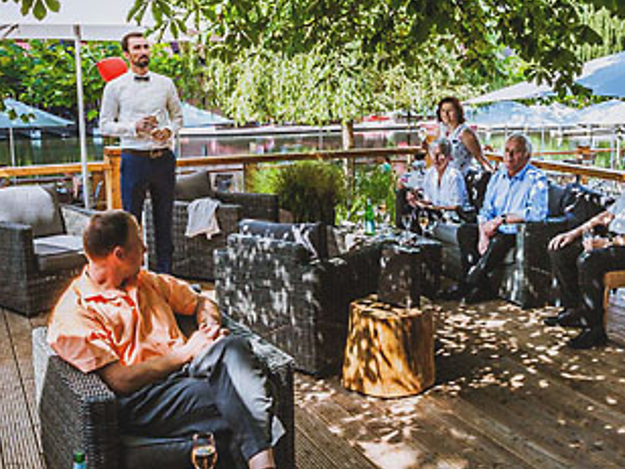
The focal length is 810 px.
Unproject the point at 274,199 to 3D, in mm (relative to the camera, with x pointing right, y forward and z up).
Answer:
(-294, 6917, 292)

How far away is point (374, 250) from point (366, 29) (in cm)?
225

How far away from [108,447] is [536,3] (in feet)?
13.0

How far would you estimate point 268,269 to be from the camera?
4.64 m

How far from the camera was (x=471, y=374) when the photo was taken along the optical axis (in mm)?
4434

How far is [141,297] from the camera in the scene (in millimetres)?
3184

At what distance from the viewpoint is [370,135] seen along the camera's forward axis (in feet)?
63.9

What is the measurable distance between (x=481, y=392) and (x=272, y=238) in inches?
57.8

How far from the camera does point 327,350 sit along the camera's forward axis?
453 centimetres

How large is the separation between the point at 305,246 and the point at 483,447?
1526mm

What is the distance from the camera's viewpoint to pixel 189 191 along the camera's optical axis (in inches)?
277

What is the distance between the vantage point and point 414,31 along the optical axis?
4.26m

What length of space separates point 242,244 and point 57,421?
190cm

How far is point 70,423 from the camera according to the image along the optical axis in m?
2.93

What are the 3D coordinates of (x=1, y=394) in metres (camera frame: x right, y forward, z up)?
(-1.59, 4.32, -0.83)

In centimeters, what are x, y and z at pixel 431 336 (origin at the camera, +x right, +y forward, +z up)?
(65, 428, -54)

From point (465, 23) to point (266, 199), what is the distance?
2.32 m

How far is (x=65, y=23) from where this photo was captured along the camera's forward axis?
7.39 metres
